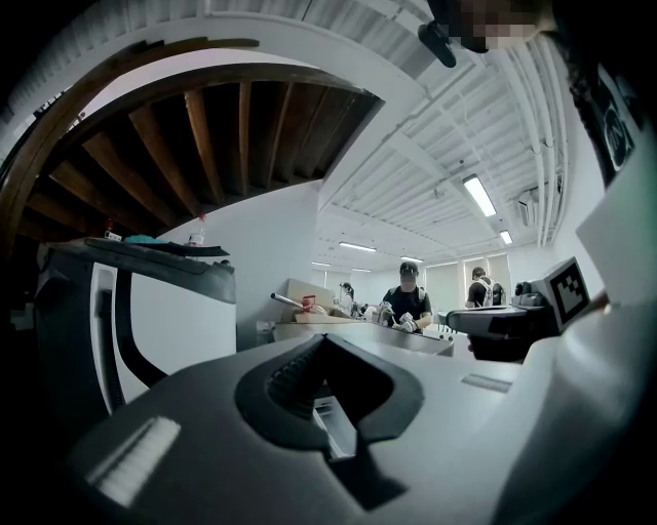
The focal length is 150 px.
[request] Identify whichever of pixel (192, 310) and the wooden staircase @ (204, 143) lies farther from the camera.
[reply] Looks like the wooden staircase @ (204, 143).
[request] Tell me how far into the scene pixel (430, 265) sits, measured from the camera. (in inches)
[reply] Pixel (430, 265) sits about 219.4in away.
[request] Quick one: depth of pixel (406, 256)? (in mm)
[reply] Depth: 5349mm.
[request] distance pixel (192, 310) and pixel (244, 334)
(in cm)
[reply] Somewhere around 146.3cm.
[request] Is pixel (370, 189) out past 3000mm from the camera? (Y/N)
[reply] N.
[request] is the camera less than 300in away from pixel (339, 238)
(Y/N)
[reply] Y.
